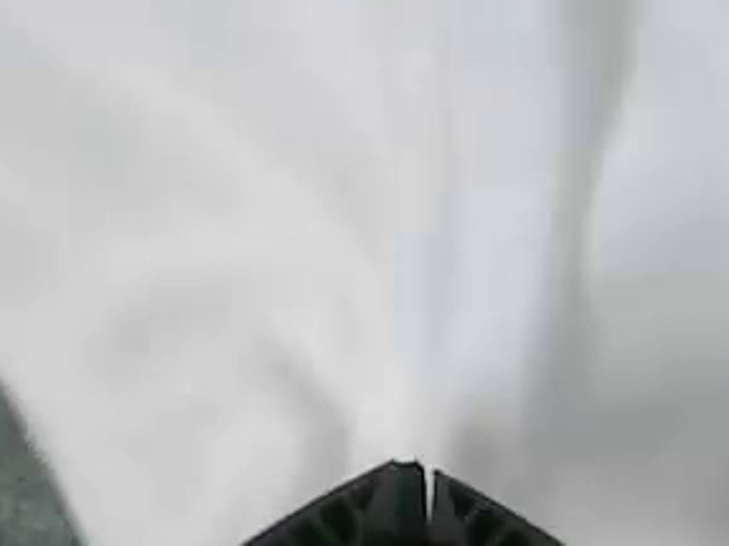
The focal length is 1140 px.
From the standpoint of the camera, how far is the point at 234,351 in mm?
147

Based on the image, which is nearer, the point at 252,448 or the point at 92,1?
the point at 92,1

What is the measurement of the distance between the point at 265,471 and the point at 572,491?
0.042 metres

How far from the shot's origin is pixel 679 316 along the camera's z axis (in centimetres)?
13.4

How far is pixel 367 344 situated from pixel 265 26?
0.127ft

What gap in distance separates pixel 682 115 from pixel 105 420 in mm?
85

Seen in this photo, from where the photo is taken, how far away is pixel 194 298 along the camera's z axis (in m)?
0.144

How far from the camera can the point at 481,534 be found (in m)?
0.119

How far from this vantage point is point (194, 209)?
0.452 feet

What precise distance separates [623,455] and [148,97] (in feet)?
0.228

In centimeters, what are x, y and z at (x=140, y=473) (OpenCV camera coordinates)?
(-3.0, 2.7, 16.0)

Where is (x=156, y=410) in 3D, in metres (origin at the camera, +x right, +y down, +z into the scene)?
(-0.027, 0.018, 0.154)

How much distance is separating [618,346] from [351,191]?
0.037 metres

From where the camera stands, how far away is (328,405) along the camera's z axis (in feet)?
0.471

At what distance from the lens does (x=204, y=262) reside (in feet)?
0.464

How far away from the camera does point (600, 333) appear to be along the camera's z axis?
0.136 metres

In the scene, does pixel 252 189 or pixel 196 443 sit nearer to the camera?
pixel 252 189

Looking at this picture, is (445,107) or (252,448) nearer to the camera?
(445,107)

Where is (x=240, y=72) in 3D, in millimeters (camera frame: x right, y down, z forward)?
(-13, -22, 127)

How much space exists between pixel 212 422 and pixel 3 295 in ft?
0.099

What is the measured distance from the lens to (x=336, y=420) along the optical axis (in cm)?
14.4
